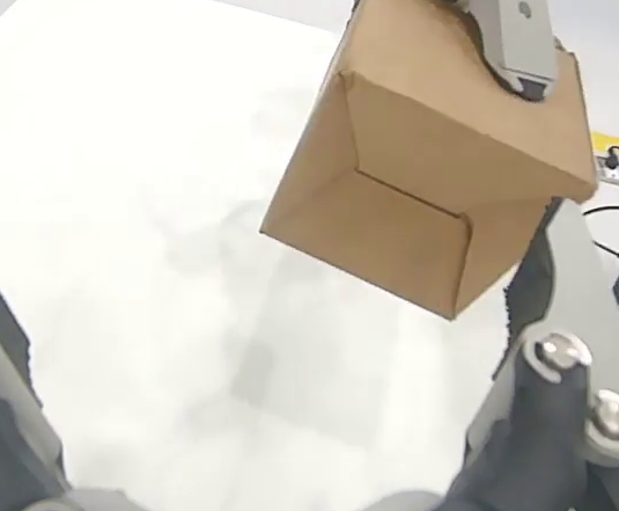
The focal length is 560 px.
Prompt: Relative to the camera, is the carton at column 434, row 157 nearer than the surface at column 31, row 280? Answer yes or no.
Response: yes

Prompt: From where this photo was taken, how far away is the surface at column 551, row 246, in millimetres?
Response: 109 millimetres

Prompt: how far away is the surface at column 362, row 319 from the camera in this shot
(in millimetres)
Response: 417 millimetres

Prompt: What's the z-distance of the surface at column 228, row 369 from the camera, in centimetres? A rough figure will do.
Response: 36 centimetres

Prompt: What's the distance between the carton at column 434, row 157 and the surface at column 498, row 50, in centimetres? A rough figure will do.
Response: 4 centimetres

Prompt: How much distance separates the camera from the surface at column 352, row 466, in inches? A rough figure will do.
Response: 14 inches

